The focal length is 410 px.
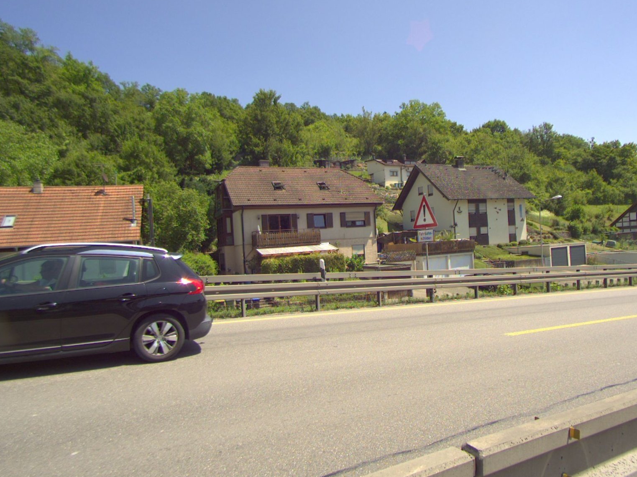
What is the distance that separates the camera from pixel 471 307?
10163mm

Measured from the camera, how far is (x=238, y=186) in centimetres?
3331

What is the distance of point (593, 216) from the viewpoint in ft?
213

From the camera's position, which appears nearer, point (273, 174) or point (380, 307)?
point (380, 307)

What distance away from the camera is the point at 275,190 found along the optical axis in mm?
34000

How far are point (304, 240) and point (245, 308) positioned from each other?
26.1 metres

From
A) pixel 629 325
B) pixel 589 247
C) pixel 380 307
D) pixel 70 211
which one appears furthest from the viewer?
pixel 589 247

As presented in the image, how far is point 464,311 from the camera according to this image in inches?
376

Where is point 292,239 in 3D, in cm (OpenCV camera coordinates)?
(-202, 10, 3188)

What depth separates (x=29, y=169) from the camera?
121 feet

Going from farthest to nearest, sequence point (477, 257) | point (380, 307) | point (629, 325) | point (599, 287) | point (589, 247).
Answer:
point (589, 247), point (477, 257), point (599, 287), point (380, 307), point (629, 325)

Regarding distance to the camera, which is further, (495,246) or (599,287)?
(495,246)

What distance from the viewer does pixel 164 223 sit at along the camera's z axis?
30.4 meters

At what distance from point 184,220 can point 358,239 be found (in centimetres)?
1442

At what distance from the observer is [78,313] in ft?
16.8

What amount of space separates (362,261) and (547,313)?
26375 mm

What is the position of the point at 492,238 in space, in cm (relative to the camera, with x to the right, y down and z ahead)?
(2151, -1, 5023)

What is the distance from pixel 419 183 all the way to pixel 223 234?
28672 millimetres

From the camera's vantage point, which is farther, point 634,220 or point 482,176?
point 634,220

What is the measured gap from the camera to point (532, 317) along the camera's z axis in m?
8.81

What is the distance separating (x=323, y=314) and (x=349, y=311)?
76cm

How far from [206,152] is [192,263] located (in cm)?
6508

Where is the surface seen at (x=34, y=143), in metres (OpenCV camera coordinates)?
(-26.83, -8.61, 40.24)
